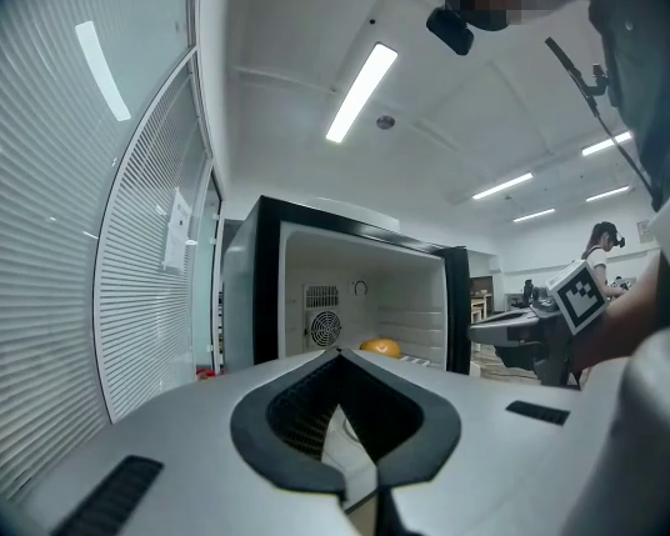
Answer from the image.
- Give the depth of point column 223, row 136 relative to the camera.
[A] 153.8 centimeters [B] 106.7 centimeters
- [A] 153.8 centimeters
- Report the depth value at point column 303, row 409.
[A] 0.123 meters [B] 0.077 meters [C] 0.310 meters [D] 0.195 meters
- [B] 0.077 meters
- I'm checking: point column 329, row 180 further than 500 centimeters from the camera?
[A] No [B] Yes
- [A] No
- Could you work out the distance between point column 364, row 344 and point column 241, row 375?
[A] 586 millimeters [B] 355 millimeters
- [B] 355 millimeters
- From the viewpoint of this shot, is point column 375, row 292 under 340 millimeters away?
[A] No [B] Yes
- [A] No
